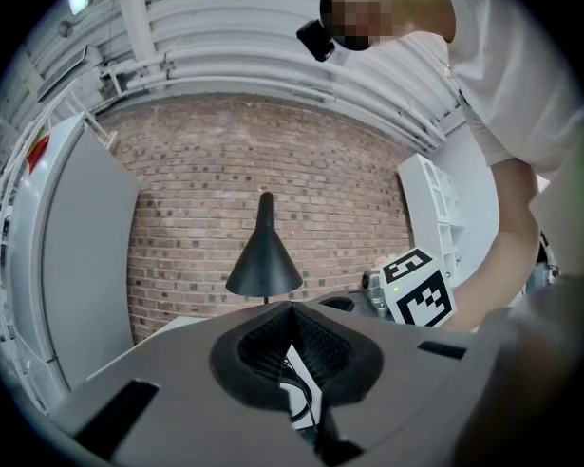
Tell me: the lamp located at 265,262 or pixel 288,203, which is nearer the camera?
lamp located at 265,262
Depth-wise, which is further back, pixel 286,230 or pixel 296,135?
pixel 296,135
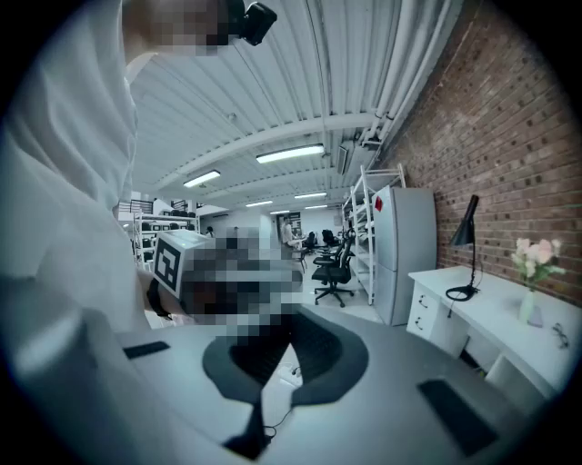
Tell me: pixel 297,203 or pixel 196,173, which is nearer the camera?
pixel 196,173
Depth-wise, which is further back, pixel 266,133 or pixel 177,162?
pixel 177,162
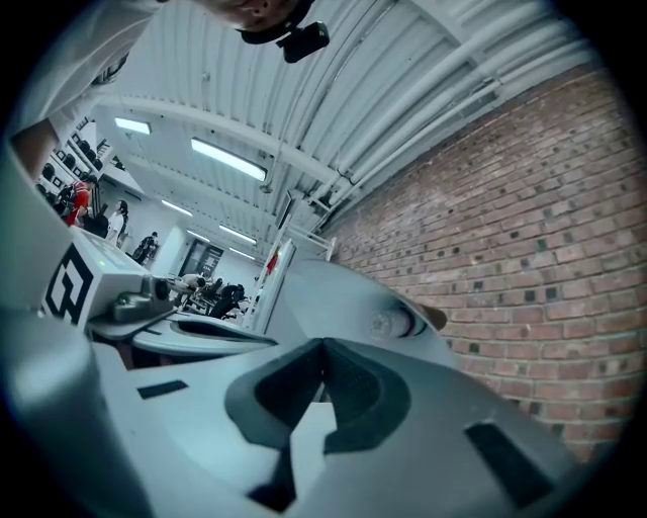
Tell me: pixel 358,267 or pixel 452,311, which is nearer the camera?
pixel 452,311
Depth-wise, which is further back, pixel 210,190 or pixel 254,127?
pixel 210,190
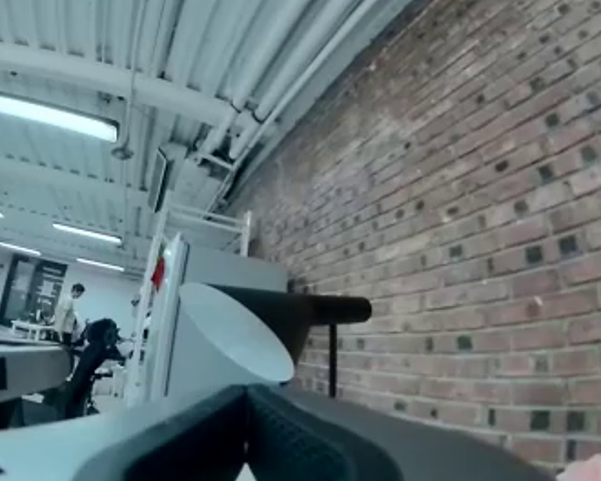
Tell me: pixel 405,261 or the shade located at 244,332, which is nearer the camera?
shade located at 244,332
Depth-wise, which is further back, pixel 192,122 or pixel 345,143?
pixel 192,122
